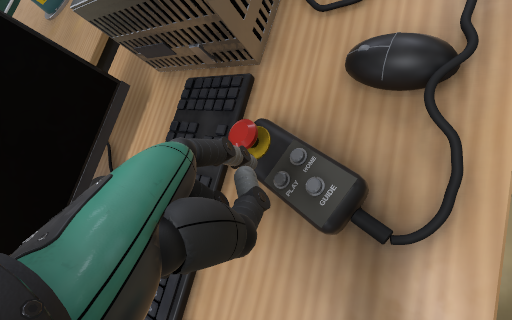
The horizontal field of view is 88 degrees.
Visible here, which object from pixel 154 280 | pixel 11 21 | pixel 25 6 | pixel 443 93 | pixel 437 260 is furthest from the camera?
pixel 25 6

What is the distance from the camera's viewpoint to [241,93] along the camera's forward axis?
1.258ft

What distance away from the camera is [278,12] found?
41.9cm

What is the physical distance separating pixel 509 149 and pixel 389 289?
0.515 feet

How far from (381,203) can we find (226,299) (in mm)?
208

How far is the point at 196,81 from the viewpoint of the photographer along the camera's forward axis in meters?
0.436

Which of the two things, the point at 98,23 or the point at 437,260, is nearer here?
the point at 437,260

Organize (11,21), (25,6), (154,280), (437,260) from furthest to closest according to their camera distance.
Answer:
1. (25,6)
2. (11,21)
3. (437,260)
4. (154,280)

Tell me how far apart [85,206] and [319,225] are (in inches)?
7.90

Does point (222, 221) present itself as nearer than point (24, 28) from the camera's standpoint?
Yes

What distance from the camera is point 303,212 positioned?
25.6 centimetres

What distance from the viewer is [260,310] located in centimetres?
29.0

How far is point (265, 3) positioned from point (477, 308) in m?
0.436

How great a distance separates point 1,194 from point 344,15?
1.731ft

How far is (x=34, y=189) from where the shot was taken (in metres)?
0.395

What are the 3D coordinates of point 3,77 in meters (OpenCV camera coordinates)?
(-0.335, -0.109, 0.350)

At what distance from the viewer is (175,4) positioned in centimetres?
33.6

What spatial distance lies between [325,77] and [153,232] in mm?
308

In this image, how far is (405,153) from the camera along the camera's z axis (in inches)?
10.35

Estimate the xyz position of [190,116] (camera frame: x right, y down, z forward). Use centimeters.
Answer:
(-10.6, -7.0, 42.7)

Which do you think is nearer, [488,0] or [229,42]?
[488,0]

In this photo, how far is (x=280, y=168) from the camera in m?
0.284

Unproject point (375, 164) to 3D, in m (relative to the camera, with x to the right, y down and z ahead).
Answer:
(0.124, 0.005, 0.274)
